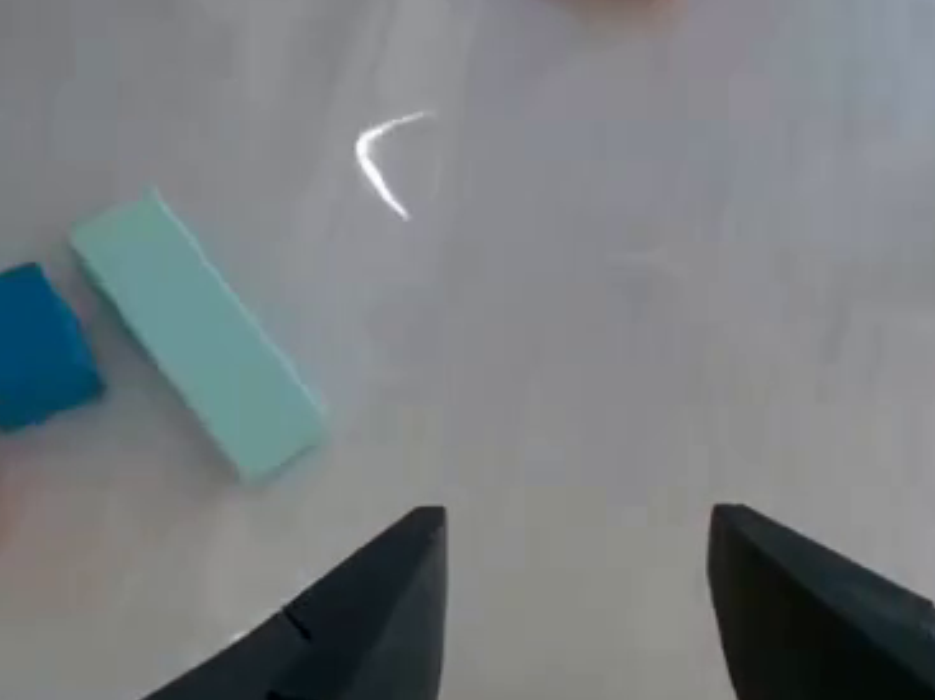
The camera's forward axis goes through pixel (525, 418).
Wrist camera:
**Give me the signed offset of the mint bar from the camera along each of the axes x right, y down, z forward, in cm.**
(-9.2, -2.1, 23.3)

